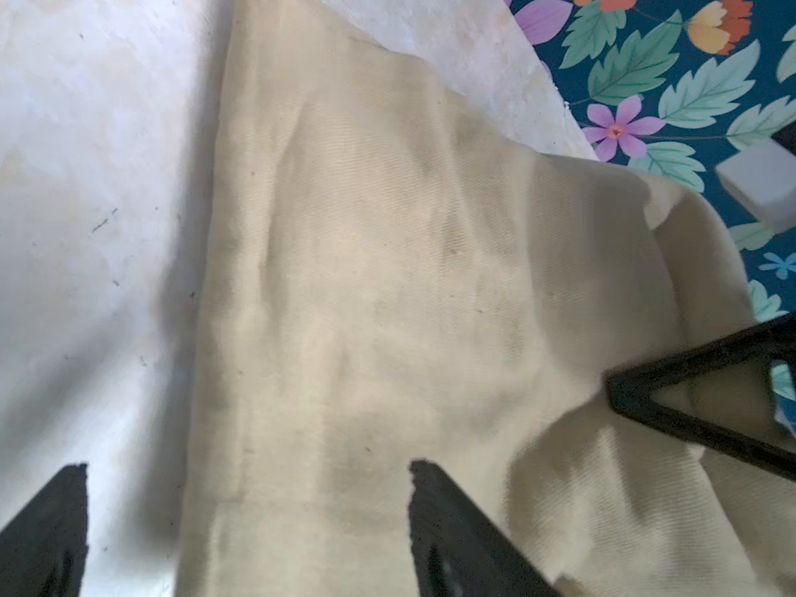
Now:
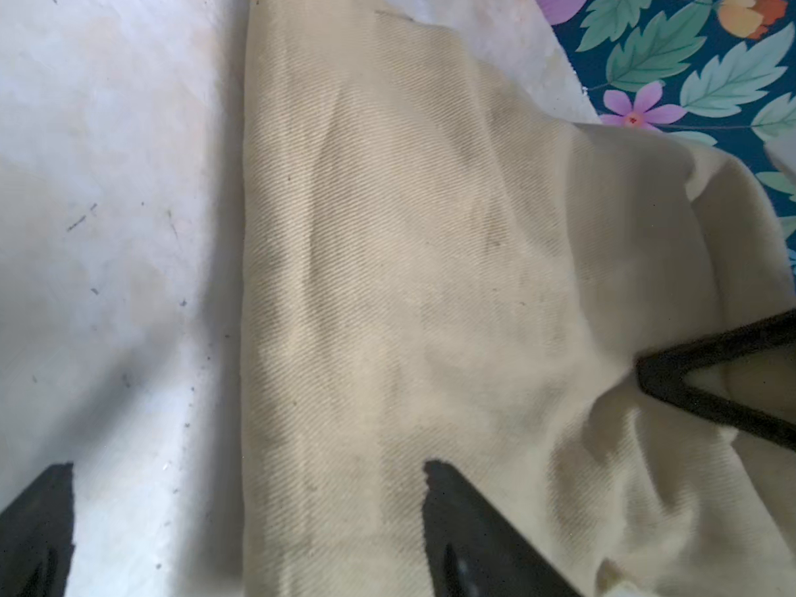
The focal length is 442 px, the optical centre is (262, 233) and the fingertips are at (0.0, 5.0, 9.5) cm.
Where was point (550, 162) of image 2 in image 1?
[509, 181]
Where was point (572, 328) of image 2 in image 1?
[529, 338]
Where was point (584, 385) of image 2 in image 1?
[546, 397]
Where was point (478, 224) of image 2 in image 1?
[436, 232]
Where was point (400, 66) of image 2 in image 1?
[369, 86]
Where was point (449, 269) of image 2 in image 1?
[406, 272]
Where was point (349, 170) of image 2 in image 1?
[310, 170]
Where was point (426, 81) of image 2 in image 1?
[392, 101]
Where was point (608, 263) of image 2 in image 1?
[572, 282]
